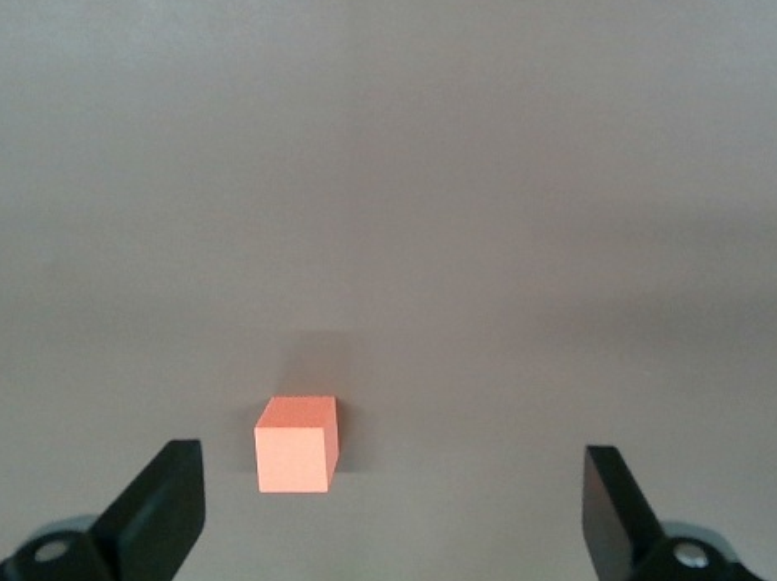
Would the orange block go between two walls 1.2 inches apart?
Answer: Nope
i need the depth for the orange block
[inches] Round it. Number only.
Answer: 22
